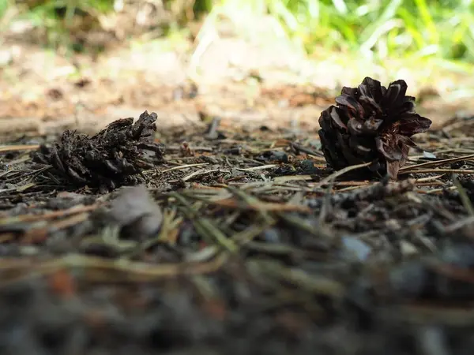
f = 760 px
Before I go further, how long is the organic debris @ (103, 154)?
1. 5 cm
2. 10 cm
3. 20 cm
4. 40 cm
1

